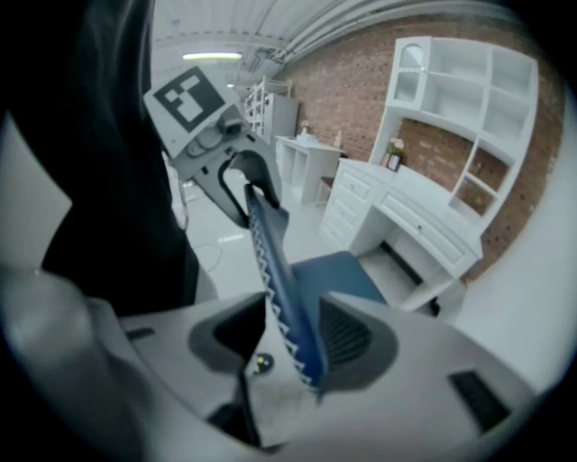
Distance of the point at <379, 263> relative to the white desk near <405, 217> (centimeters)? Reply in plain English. The estimated distance from the point at <379, 263> to the white desk near <405, 217> is 77.7 centimeters.
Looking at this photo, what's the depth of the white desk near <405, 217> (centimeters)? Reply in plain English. In camera coordinates, the white desk near <405, 217> has a depth of 58.0 centimeters.
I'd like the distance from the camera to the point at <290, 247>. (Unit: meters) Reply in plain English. The point at <290, 247> is at a depth of 1.232 meters.
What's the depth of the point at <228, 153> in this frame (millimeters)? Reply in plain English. The estimated depth of the point at <228, 153> from the camera is 146 millimeters.
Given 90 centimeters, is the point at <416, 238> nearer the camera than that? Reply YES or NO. YES
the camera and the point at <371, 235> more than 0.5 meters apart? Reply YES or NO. YES
